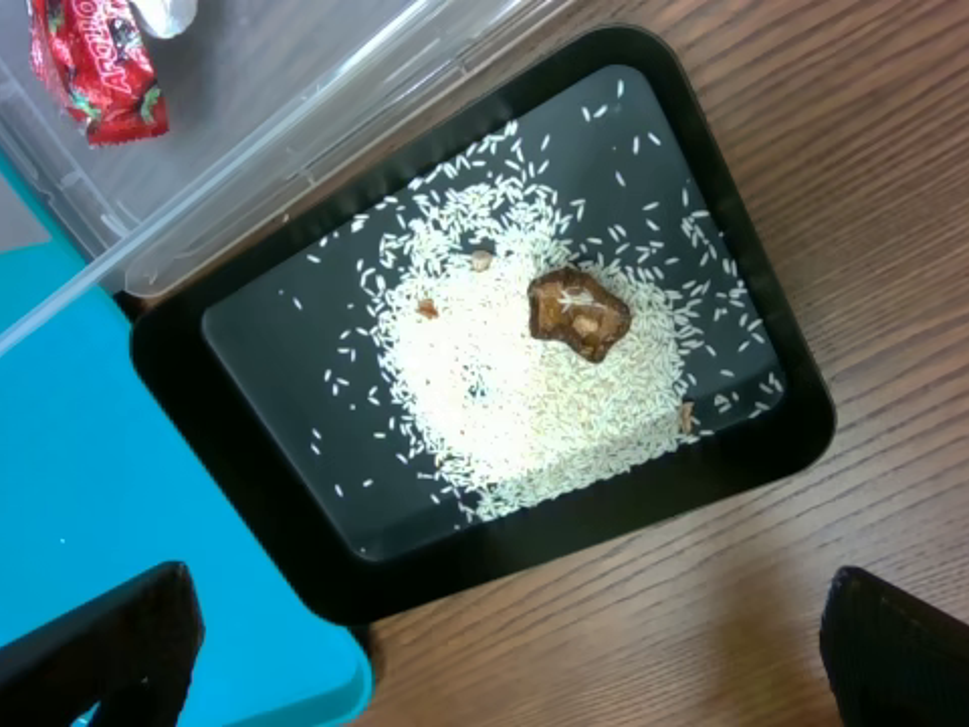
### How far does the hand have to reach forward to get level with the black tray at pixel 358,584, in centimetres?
20.4 centimeters or so.

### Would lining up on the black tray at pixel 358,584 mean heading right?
No.

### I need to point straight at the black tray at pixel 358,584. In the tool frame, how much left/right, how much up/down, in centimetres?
Move the gripper 8.3 centimeters left and 19.0 centimeters down.

